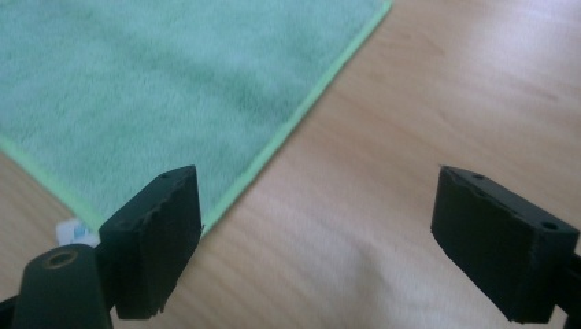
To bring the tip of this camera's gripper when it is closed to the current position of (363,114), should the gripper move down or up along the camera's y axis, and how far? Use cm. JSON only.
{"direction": "up", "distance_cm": 3.6}

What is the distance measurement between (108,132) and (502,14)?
28.2 cm

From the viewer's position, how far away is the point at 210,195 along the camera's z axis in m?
0.154

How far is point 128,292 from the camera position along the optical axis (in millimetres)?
65

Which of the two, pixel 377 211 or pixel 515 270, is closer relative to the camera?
pixel 515 270

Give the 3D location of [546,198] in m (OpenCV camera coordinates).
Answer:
(0.133, 0.018, 0.153)

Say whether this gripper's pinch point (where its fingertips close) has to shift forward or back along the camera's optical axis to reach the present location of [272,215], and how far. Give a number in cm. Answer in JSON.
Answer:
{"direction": "forward", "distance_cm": 3.7}

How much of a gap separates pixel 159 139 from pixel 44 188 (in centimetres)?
6.3

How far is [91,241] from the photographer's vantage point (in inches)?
5.64

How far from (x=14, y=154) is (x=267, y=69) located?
0.154 m

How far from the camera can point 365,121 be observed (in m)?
0.176

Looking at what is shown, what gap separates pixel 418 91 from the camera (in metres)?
0.186

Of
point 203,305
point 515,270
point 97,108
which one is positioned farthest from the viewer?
point 97,108

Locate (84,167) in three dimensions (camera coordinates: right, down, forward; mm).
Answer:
(-112, 2, 162)

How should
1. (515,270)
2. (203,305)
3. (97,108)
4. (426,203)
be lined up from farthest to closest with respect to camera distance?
(97,108) > (426,203) > (203,305) > (515,270)

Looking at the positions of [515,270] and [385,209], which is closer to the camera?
[515,270]

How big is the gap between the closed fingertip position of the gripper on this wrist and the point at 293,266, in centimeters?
4.9

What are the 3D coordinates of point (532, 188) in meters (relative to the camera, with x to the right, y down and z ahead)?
(0.128, 0.013, 0.156)

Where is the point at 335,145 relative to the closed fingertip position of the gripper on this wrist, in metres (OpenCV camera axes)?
(0.016, -0.017, 0.056)

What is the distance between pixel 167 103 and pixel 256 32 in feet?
0.268

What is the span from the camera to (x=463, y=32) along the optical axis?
210 millimetres

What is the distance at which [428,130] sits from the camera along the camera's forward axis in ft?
0.565

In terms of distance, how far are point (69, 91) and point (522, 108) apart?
0.921ft

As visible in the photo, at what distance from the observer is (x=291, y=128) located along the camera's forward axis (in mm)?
173

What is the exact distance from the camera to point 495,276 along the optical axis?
73mm
